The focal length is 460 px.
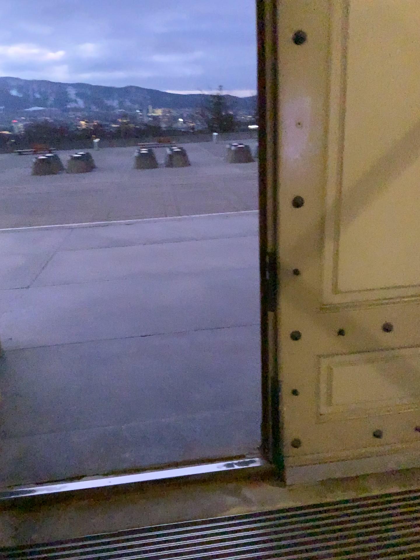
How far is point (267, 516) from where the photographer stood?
1.86 metres

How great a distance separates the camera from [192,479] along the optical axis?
2025 millimetres

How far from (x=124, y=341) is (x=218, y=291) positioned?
1.13m

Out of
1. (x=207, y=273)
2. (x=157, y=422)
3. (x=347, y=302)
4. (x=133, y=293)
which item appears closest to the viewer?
(x=347, y=302)

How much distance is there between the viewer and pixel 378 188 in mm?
1671

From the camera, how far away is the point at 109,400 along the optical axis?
2.62 metres

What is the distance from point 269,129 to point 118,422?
65.1 inches

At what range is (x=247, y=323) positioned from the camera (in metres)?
3.50

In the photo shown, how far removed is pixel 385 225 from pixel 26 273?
413 cm

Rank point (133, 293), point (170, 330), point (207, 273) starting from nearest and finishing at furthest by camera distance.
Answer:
point (170, 330) → point (133, 293) → point (207, 273)

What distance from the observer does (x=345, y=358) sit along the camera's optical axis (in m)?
1.89

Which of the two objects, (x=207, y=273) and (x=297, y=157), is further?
(x=207, y=273)

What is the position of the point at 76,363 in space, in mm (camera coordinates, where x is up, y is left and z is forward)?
(-591, 878, 3072)

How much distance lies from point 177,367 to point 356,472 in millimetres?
1283

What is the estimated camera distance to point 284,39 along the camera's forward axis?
147cm

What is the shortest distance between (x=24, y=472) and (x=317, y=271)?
5.15ft

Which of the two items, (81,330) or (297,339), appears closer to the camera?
(297,339)

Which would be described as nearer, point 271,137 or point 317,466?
point 271,137

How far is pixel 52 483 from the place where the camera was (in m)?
1.99

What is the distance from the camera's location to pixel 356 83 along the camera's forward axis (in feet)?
5.09

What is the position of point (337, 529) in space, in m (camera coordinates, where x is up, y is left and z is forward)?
(-0.99, -0.49, 1.79)

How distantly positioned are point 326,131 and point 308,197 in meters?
0.23

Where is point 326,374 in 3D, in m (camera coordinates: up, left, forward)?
(-0.41, -0.48, 1.90)
